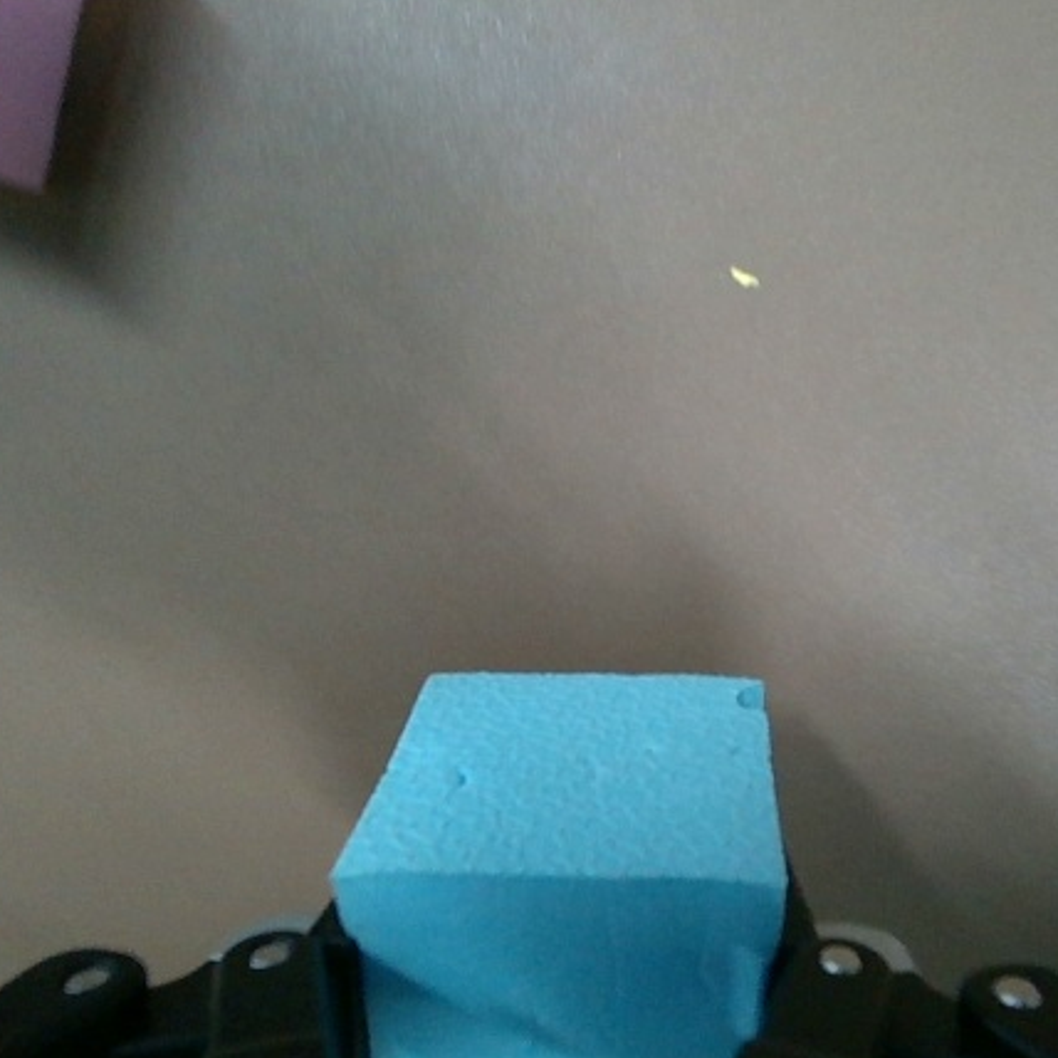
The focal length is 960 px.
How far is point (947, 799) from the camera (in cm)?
20.7
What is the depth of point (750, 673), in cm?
20.6
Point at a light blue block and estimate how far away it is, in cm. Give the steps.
Pixel: (562, 866)
Edges: (336, 890), (781, 900)
Span in the image = sqrt((781 - 336)^2 + (900 - 890)^2) = 445 px
Real span ≈ 5.6 cm
Distance = focal length * real span / span in the image = 960 * 5.6 / 445 = 12.1 cm
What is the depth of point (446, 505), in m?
0.20
